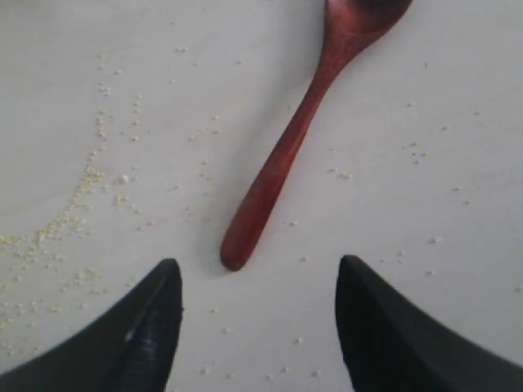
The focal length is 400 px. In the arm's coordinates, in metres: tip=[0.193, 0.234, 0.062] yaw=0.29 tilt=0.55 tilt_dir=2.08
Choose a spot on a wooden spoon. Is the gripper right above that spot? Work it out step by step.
Wooden spoon: pixel (356, 24)
Going straight down, the gripper lands at: (275, 273)
Offset right in the image ≈ 0.041 m
Offset up in the image ≈ 0.126 m
Image right, in the arm's axes = (cos(yaw), sin(yaw)) = (cos(0.29), sin(0.29)) = (0.958, 0.286)
Image up, in the arm's axes = (-sin(yaw), cos(yaw)) = (-0.286, 0.958)
Move = offset right × image right + offset up × image up = 0.041 × (0.958, 0.286) + 0.126 × (-0.286, 0.958) = (0.003, 0.132) m
Target = tip + move = (0.193, 0.234) + (0.003, 0.132) = (0.196, 0.366) m
Distance to move = √(0.003² + 0.132²) = 0.132 m
Lined up (within 0.02 m)? 0.132 ≥ 0.02, so no
